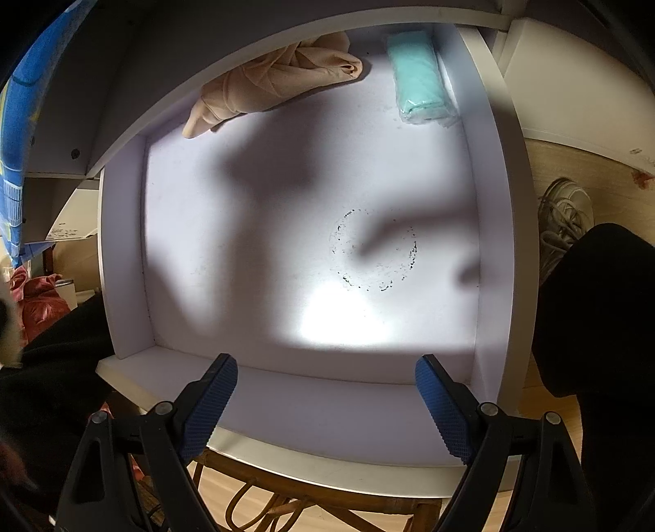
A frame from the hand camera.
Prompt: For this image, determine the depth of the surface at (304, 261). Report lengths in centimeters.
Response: approx. 19.6cm

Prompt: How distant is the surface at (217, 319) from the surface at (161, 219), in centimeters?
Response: approx. 14.2cm

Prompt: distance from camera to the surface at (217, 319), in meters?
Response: approx. 0.233m

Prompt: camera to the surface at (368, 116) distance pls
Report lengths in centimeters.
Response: approx. 16.3cm

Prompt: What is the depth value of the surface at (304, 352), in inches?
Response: approx. 8.2in

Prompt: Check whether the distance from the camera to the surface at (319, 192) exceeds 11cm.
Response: yes

